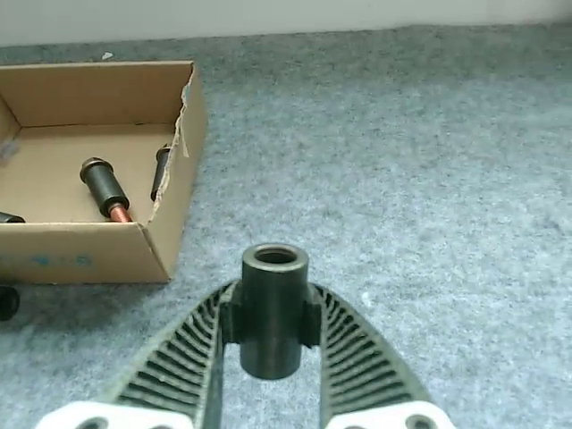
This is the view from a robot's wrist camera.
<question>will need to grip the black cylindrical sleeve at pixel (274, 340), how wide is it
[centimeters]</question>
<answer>about 1.6 cm</answer>
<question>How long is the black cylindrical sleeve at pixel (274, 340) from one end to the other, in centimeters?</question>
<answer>about 3.7 cm</answer>
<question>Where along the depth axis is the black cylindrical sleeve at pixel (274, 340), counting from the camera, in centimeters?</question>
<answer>about 10.8 cm</answer>
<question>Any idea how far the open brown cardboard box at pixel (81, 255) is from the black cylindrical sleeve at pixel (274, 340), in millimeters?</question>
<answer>about 146 mm</answer>
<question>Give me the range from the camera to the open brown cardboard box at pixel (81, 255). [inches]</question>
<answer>about 8.2 in</answer>
